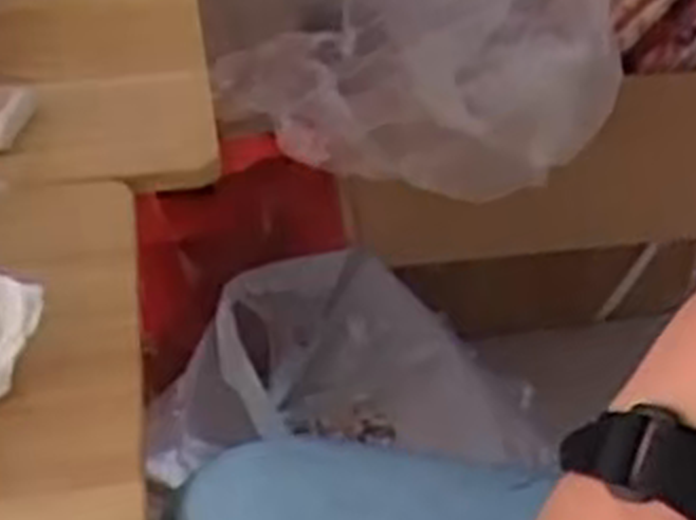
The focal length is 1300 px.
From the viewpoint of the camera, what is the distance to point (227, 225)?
1201 mm

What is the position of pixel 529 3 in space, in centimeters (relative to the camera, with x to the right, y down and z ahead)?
(15.8, -22.3, 112.5)

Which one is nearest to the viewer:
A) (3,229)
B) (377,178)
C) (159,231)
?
(3,229)

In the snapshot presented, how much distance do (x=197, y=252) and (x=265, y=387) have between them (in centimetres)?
21.0

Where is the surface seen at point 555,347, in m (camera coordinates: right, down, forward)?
(0.216, 0.092, 1.346)

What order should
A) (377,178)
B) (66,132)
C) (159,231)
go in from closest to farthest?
(66,132), (377,178), (159,231)

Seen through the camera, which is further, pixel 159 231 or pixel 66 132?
pixel 159 231

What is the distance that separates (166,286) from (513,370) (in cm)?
36.5

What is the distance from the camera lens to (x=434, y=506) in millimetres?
534

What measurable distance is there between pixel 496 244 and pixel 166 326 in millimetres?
319

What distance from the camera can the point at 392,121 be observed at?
1.071 meters

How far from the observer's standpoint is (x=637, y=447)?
1.194 ft

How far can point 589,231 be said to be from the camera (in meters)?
1.188

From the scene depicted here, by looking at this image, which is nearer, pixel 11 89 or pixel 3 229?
pixel 3 229

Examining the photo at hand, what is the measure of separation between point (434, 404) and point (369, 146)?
0.715 ft

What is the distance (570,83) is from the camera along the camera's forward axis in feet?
3.752

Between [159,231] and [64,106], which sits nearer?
[64,106]

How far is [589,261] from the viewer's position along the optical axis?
130.4cm

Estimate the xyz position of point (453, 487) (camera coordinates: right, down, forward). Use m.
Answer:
(0.044, 0.095, 0.539)

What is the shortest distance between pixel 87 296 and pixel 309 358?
15.90 inches

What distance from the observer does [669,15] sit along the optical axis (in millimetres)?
1196

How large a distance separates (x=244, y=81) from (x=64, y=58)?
0.899 ft

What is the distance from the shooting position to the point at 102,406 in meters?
0.607
